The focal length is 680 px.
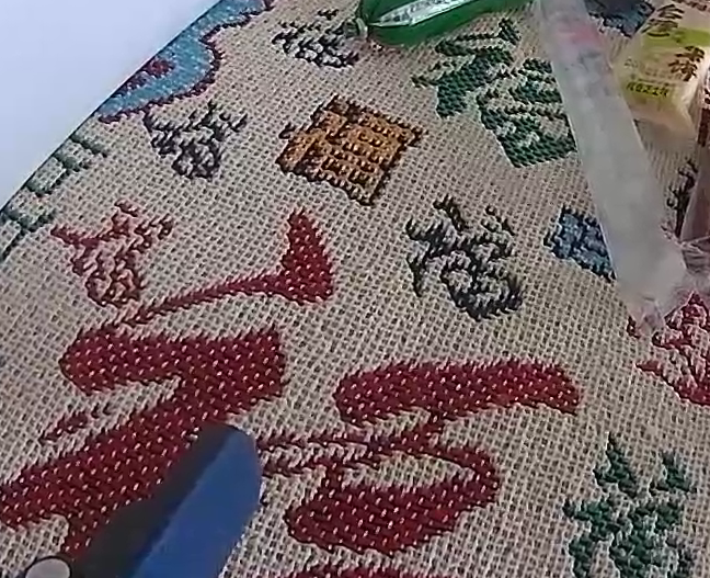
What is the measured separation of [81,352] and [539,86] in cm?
17.8

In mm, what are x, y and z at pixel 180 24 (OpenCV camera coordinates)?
(-63, -87, 213)

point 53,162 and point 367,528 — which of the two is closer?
point 367,528

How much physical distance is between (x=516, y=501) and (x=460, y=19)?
165mm

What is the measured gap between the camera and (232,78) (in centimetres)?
21.0

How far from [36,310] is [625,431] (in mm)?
155

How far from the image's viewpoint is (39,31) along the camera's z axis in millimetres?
150

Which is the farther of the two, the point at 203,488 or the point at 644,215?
the point at 644,215

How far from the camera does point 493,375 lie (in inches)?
6.64

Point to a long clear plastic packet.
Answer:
(606, 143)

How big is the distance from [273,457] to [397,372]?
38 millimetres

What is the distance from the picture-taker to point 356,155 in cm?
20.1

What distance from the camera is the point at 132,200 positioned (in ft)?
0.593

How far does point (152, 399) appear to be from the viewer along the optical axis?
0.505 ft

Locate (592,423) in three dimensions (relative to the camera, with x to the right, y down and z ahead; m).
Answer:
(0.060, 0.036, 0.164)

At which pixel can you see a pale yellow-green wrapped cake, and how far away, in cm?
(677,55), 22.7 cm

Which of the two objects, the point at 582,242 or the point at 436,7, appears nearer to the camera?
the point at 582,242

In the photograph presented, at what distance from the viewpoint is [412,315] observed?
0.573 feet

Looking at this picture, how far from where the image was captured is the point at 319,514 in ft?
0.478
